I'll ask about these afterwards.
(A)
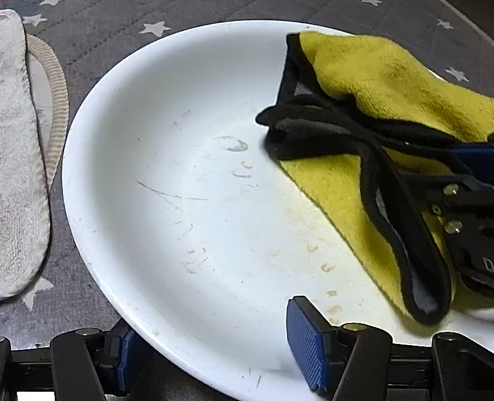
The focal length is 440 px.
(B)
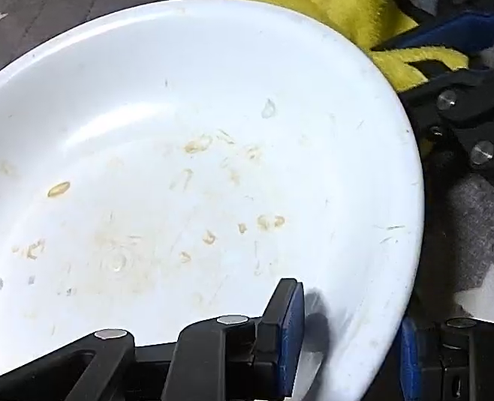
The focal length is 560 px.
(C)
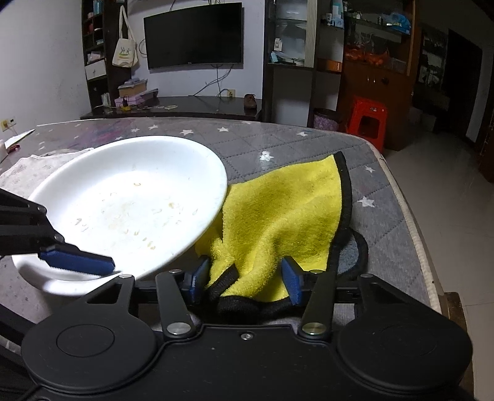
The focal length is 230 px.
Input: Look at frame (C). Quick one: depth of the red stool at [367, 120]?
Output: Around 159.9 cm.
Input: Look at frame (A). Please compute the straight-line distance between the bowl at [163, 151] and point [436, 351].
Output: Around 16.0 cm.
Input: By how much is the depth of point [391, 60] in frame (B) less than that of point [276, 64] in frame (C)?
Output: 128.0 cm.
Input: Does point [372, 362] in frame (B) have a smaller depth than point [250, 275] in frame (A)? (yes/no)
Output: Yes.
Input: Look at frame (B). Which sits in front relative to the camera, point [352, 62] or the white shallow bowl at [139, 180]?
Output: Point [352, 62].
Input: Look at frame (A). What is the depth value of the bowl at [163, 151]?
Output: Around 21.0 cm.
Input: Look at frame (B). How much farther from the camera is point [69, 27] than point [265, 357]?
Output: Around 23.5 cm.
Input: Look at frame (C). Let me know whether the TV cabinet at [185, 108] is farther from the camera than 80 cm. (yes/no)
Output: Yes.
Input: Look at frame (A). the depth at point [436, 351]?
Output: Around 8.5 cm.
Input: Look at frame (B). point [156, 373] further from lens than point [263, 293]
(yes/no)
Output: No.
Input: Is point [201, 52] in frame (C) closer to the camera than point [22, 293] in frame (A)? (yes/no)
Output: No.
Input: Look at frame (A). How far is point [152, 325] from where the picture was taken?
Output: Around 12.1 cm.
